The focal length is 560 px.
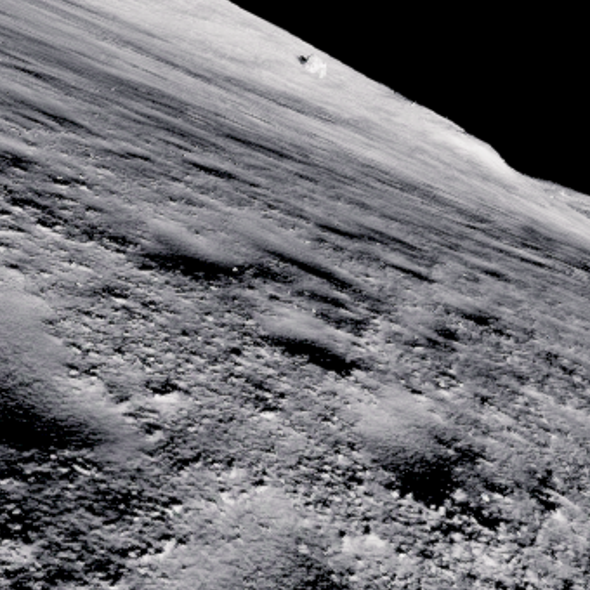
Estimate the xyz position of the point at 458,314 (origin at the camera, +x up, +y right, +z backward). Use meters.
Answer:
(-0.16, 1.82, -6.81)

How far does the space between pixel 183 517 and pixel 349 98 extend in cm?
7064

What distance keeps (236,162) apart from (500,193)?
160 feet

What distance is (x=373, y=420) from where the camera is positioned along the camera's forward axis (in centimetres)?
351

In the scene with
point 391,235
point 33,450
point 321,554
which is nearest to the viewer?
point 33,450

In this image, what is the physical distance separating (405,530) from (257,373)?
1.05 metres

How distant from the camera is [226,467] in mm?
2471

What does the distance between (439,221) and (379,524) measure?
13.5 meters

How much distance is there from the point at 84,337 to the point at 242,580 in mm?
1337

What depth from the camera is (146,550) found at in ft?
6.28

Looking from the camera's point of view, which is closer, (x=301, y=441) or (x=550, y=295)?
(x=301, y=441)

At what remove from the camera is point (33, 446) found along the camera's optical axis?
2010 millimetres

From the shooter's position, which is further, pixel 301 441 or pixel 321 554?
pixel 301 441

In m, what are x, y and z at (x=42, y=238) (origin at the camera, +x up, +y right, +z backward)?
(0.37, -1.67, -3.47)

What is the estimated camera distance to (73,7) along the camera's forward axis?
39208 mm

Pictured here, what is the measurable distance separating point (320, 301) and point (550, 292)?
8.47 meters

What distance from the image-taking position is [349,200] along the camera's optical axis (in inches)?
455

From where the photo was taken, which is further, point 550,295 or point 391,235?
point 550,295

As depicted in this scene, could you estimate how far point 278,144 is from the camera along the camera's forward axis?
15.8 m

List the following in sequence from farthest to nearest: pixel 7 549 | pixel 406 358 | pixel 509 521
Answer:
pixel 406 358
pixel 509 521
pixel 7 549

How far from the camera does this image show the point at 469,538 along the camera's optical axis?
2.94 meters

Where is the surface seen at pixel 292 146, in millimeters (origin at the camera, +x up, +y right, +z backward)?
(4699, -86, -17124)

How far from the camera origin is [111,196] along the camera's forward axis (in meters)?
4.85
